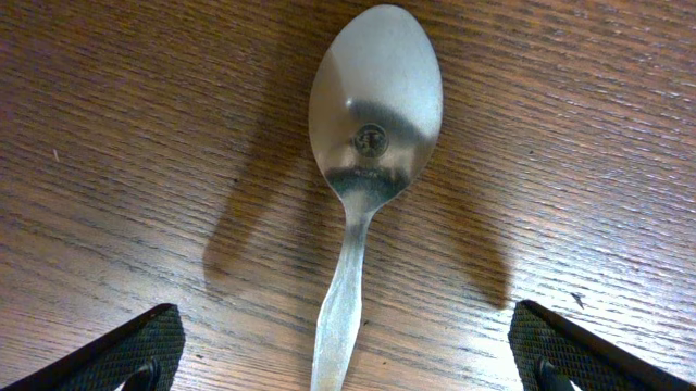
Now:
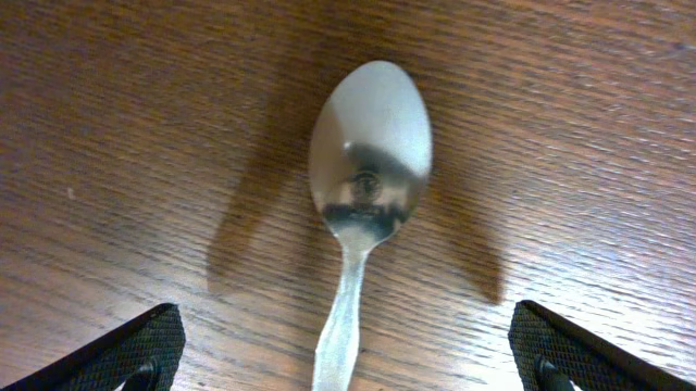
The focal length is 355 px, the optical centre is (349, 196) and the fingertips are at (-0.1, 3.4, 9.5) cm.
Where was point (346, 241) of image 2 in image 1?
[349, 203]
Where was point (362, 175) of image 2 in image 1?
[367, 127]
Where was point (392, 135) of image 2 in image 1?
[398, 85]
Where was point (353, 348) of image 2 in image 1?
[356, 318]
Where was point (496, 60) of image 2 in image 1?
[515, 3]
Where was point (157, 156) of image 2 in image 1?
[146, 114]
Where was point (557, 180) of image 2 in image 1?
[577, 140]
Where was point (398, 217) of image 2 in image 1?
[405, 176]
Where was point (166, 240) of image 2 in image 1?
[160, 206]
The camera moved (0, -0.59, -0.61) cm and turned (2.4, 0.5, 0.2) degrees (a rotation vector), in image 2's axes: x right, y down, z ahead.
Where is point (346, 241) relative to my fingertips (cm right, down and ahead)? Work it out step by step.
Same point in image 1: (349, 203)
Lens distortion: small
With the camera's turn undone = (349, 203) rotated by (-2.4, -0.5, -0.2) degrees = (346, 218)
Shift in y = 218 − 241 = -23 px
Pixels from centre = 218 − 196 = 22 px
Depth = (focal length × move down − pixels from centre × move ahead) ÷ shift = (355 × (-0.59) − 22 × (-0.61)) ÷ (-23) = (-209.45 − (-13.42)) ÷ (-23) = -196.03 ÷ (-23) = 8.5 cm
Right of the camera = (x − centre x) × depth ÷ focal length = (346 − 349) × 8.5 ÷ 355 = -0.1 cm
Down from the camera = (y − centre y) × depth ÷ focal length = (241 − 196) × 8.5 ÷ 355 = 1.1 cm
Offset = (right, down, depth) − fingertips = (-0.1, 1.1, 8.5) − (-0.1, 3.4, 9.5) = (0.0, -2.3, -1.0) cm
Is that point where the fingertips would close? no
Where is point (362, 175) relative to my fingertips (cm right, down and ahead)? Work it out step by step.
Same point in image 1: (367, 127)
Lens distortion: small
With the camera's turn undone = (367, 127) rotated by (-2.4, -0.5, -0.2) degrees = (364, 142)
Shift in y = 142 − 175 = -33 px
Pixels from centre = 142 − 196 = -54 px
Depth = (focal length × move down − pixels from centre × move ahead) ÷ shift = (355 × (-0.59) − (-54) × (-0.61)) ÷ (-33) = (-209.45 − 32.94) ÷ (-33) = -242.39 ÷ (-33) = 7.3 cm
Right of the camera = (x − centre x) × depth ÷ focal length = (362 − 349) × 7.3 ÷ 355 = 0.3 cm
Down from the camera = (y − centre y) × depth ÷ focal length = (175 − 196) × 7.3 ÷ 355 = -0.4 cm
Offset = (right, down, depth) − fingertips = (0.3, -0.4, 7.3) − (-0.1, 3.4, 9.5) = (0.4, -3.8, -2.2) cm
Is that point where the fingertips would close? no
